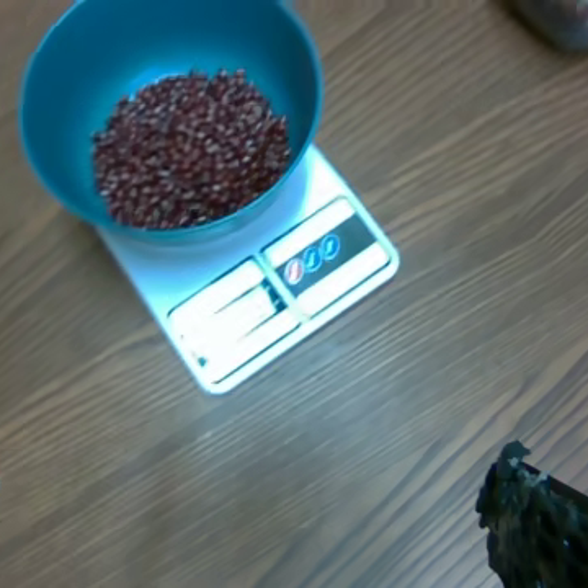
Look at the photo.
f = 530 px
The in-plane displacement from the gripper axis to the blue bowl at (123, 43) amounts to 7.5 centimetres to the left and 6.8 centimetres up.
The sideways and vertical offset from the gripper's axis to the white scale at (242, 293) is 0.2 centimetres to the right and 7.8 centimetres down.
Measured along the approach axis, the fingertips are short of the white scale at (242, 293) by 23.9 centimetres.
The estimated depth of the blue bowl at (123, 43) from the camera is 34.1 centimetres.
